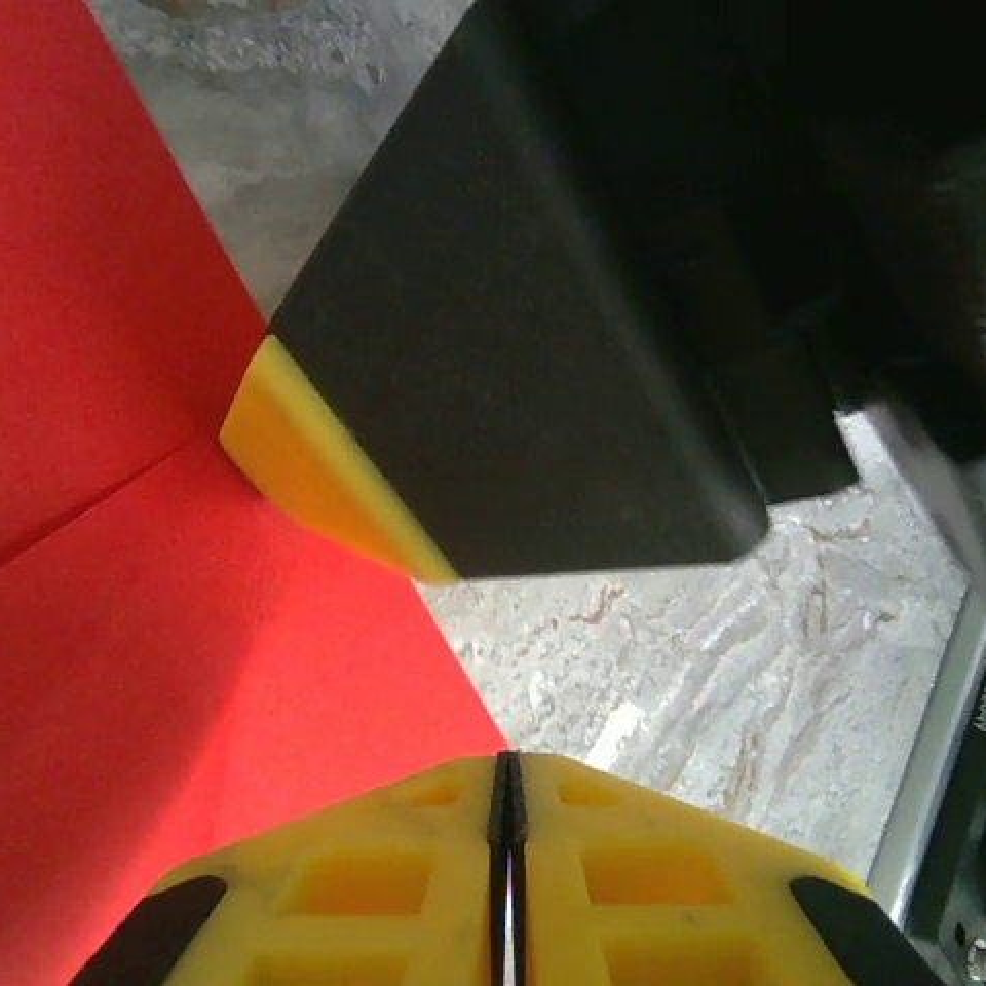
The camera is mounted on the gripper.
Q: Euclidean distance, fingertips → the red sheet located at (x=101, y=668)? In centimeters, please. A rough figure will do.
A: Approx. 6 cm
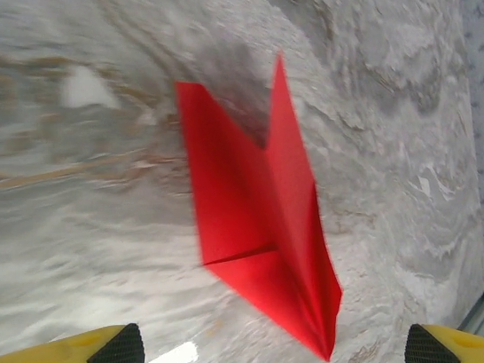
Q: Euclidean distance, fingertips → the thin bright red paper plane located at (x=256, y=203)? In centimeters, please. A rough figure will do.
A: Approx. 12 cm
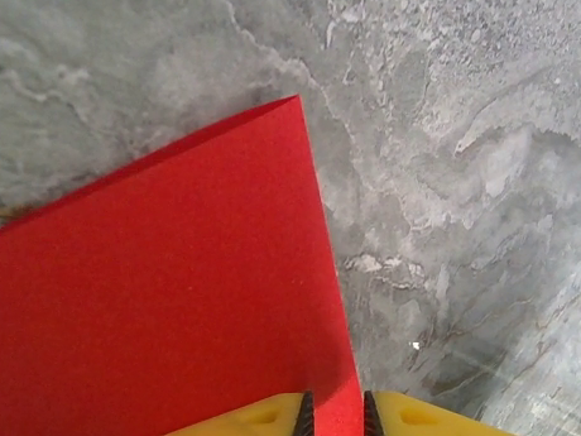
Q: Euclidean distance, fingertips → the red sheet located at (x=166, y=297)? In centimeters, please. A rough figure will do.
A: Approx. 4 cm
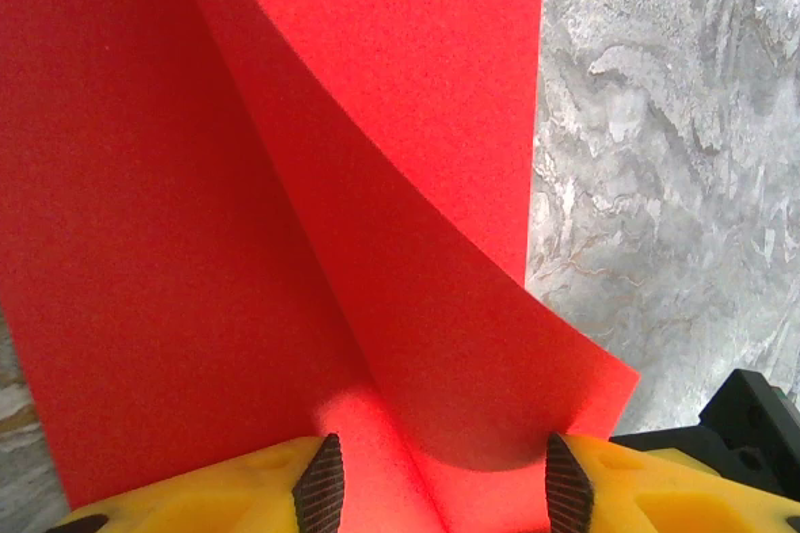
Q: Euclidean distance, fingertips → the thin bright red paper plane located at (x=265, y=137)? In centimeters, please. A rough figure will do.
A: Approx. 6 cm
